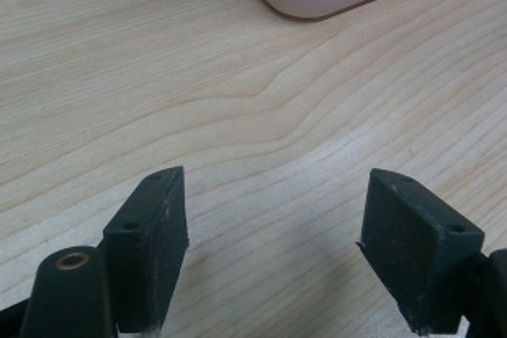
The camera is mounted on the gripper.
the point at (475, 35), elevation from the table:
0.000 m
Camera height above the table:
0.111 m
